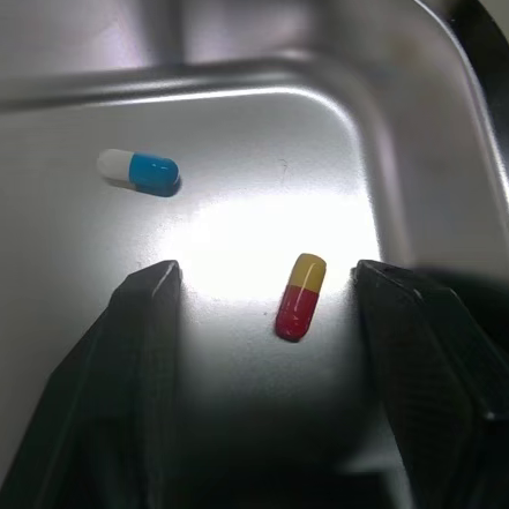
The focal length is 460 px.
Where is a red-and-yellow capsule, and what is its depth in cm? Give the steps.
Location: (300, 294)
Edges: (286, 339), (314, 255)
Span in pixels = sqrt((314 - 286)^2 + (339 - 255)^2) = 89 px
True span: about 2.0 cm
Depth = focal length * true span / span in pixels = 460 * 2.0 / 89 = 10.3 cm
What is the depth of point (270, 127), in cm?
11.5
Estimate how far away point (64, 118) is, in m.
0.117
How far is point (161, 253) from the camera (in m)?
0.107
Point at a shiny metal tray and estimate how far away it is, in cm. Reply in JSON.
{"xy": [506, 163], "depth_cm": 8.7}
